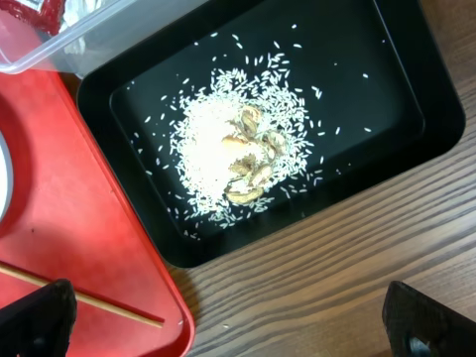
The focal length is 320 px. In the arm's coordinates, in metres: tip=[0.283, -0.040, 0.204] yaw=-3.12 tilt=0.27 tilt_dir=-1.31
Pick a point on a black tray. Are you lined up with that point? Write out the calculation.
Black tray: at (391, 89)
Going straight down, the gripper lands at: (244, 178)
Gap right in the image ~ 0.125 m
Gap up in the image ~ 0.079 m
Image right, in the arm's axes = (cos(yaw), sin(yaw)) = (cos(-3.12), sin(-3.12)) = (-1.000, -0.022)
Image up, in the arm's axes = (-sin(yaw), cos(yaw)) = (0.022, -1.000)
Move = gap right * image right + gap up * image up = 0.125 * (-1.000, -0.022) + 0.079 * (0.022, -1.000) = (-0.123, -0.082) m
Target = tip + move = (0.283, -0.040) + (-0.123, -0.082) = (0.160, -0.122) m
Length of the move = sqrt((-0.123)**2 + (-0.082)**2) = 0.148 m
Lined up (within 0.02 m)? 0.148 >= 0.02, so no
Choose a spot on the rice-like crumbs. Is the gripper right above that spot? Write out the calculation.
Rice-like crumbs: at (232, 149)
Going straight down, the gripper lands at: (244, 178)
Gap right in the image ~ -0.011 m
Gap up in the image ~ 0.026 m
Image right, in the arm's axes = (cos(yaw), sin(yaw)) = (cos(-3.12), sin(-3.12)) = (-1.000, -0.022)
Image up, in the arm's axes = (-sin(yaw), cos(yaw)) = (0.022, -1.000)
Move = gap right * image right + gap up * image up = -0.011 * (-1.000, -0.022) + 0.026 * (0.022, -1.000) = (0.012, -0.026) m
Target = tip + move = (0.283, -0.040) + (0.012, -0.026) = (0.295, -0.066) m
Length of the move = sqrt(0.012**2 + (-0.026)**2) = 0.029 m
Lined up (within 0.02 m)? 0.029 >= 0.02, so no
